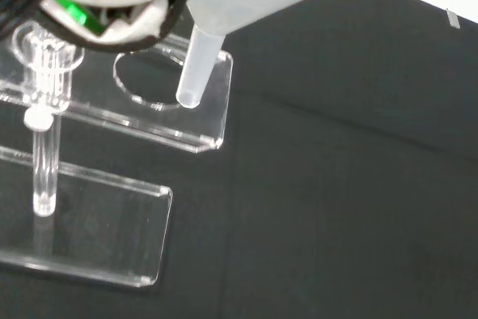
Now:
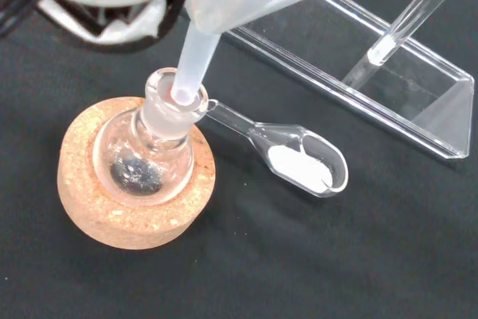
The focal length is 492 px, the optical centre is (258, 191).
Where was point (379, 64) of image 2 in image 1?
[51, 210]
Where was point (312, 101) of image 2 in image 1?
out of view
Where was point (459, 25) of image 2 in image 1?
hidden
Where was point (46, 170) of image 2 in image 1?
out of view
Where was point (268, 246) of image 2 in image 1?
out of view
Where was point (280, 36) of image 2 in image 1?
out of view
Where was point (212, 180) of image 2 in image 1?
out of view
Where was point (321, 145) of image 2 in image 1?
out of view
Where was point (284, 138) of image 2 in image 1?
out of view
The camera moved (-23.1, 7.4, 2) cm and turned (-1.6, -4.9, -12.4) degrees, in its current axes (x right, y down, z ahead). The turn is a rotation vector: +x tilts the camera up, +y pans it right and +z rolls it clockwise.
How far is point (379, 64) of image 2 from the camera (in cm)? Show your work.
Match in image 1: (51, 210)
Lens distortion: small
With the camera's turn undone = (51, 210) rotated by (1.6, 4.9, 12.4) degrees = (101, 157)
Shift in x = 101 - 379 = -278 px
Pixels from centre = 101 - 258 = -157 px
Depth = (focal length × move right - pixels from centre × move ahead) / shift = (492 × (-23.1) - (-157) × 2) / (-278) = (-11365.2 - (-314)) / (-278) = -11051.2 / (-278) = 39.8 cm
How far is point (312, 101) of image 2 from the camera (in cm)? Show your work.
Match in image 1: out of view, so can't triangulate
Estimated depth ≈ 36.7 cm
